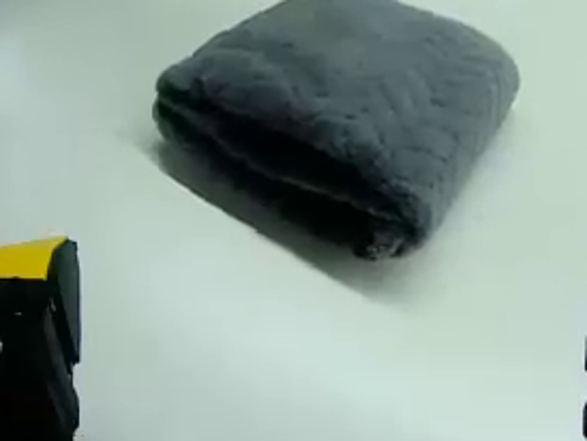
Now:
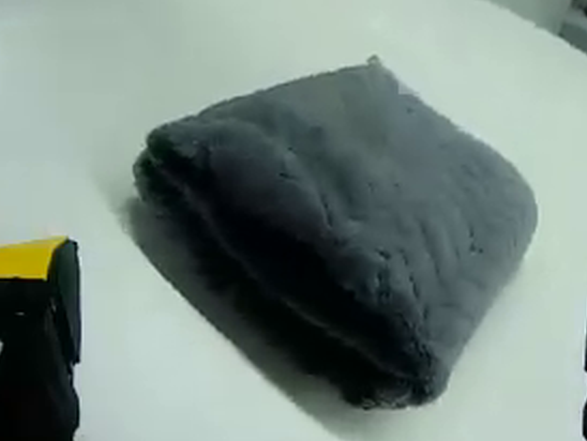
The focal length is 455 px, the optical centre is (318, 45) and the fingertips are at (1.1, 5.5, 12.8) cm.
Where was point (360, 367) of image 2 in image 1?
[357, 218]
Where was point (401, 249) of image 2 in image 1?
[365, 110]
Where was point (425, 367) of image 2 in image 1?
[405, 205]
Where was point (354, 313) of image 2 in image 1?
[331, 168]
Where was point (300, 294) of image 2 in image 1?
[291, 168]
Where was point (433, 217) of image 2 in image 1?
[394, 82]
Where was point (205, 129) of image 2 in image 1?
[196, 64]
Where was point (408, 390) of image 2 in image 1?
[401, 232]
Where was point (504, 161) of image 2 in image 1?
[468, 29]
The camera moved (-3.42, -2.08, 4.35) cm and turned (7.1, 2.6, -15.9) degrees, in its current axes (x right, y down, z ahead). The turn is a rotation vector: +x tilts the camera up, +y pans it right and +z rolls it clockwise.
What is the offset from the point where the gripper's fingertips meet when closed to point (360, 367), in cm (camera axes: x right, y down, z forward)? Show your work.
Match in image 1: (357, 218)
Lens distortion: too large to triangulate
Estimated depth ≈ 14.6 cm
Right of the camera ≈ 1.7 cm
Down from the camera ≈ 12.7 cm
Offset = (right, down, depth) - fingertips = (1.7, 12.7, 14.6) - (1.1, 5.5, 12.8) = (0.6, 7.2, 1.8) cm
Would the fingertips close on that exact spot? no
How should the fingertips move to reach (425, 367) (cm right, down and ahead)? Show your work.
Match in image 1: (405, 205)
Lens distortion: too large to triangulate
Estimated depth ≈ 13.5 cm
Right of the camera ≈ 4.0 cm
Down from the camera ≈ 12.0 cm
Offset = (right, down, depth) - fingertips = (4.0, 12.0, 13.5) - (1.1, 5.5, 12.8) = (2.9, 6.5, 0.7) cm
Would the fingertips close on that exact spot? no
